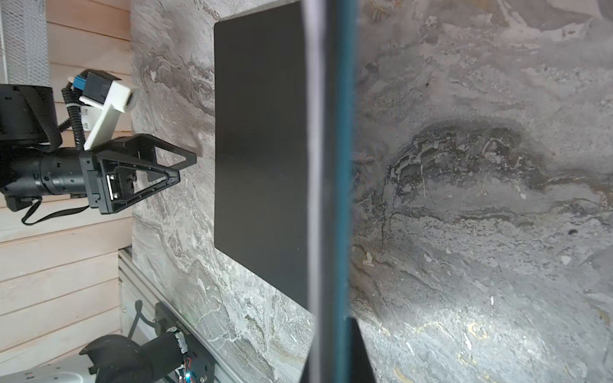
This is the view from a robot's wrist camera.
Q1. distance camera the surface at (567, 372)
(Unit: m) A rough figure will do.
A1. 0.20

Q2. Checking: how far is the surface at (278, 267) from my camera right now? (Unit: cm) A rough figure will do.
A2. 38

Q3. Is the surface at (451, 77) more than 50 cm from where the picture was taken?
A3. Nope.

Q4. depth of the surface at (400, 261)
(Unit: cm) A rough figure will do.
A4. 26

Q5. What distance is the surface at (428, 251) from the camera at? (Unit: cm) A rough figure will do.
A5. 25

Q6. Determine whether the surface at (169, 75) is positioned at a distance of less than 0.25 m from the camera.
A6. Nope.

